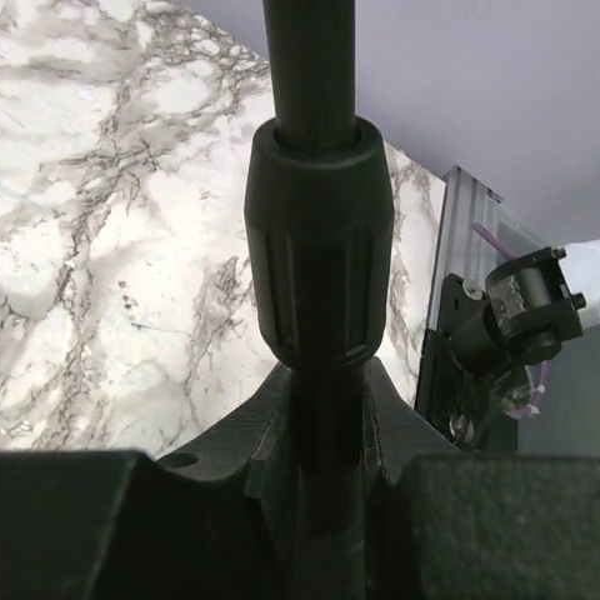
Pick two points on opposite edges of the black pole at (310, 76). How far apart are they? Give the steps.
True size ≈ 1.1 cm
Endpoints: (271, 76), (354, 76)
Apparent size = 354 - 271 = 83 px
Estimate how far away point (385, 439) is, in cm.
8.5
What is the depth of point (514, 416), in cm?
52.7
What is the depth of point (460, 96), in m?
0.620
